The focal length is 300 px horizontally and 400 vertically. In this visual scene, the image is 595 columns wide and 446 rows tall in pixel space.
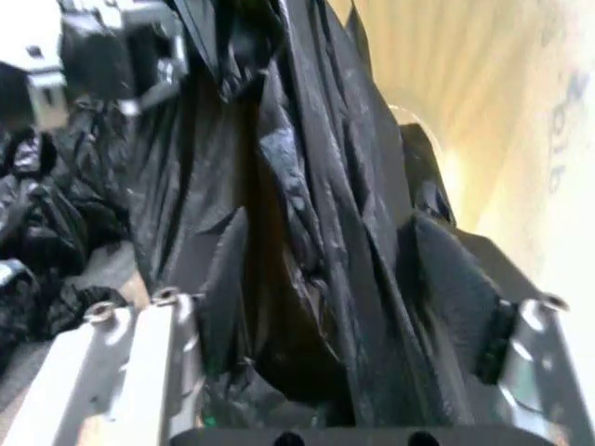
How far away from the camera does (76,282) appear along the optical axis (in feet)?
2.404

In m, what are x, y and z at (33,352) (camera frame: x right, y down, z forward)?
(-0.549, 0.205, 0.638)

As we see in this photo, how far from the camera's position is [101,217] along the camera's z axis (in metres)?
0.765

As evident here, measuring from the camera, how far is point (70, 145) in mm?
724

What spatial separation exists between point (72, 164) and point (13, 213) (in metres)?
0.138

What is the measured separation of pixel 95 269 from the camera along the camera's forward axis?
0.764 m

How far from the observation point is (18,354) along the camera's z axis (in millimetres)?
620

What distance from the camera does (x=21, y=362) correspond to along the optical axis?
623 millimetres

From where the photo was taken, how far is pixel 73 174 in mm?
726

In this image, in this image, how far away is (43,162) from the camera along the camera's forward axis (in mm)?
702

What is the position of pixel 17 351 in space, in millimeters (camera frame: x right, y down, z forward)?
(-567, 198, 619)

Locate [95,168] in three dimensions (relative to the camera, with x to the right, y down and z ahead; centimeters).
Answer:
(-49.1, -10.3, 74.8)

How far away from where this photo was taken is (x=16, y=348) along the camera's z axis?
61.8 centimetres
